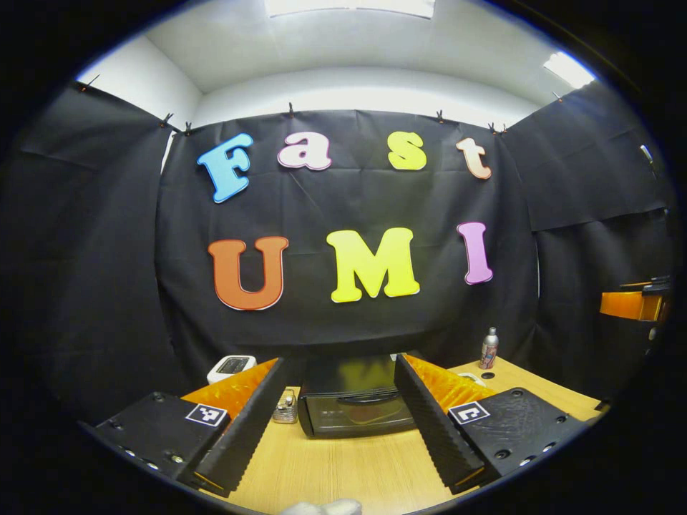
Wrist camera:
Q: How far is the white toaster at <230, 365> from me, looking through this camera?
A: Approximately 54.8 cm
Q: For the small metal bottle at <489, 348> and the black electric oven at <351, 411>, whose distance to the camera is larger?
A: The small metal bottle
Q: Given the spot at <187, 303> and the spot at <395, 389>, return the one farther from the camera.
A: The spot at <187, 303>
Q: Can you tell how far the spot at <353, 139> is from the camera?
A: Approximately 86.0 cm
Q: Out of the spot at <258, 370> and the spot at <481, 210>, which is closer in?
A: The spot at <258, 370>
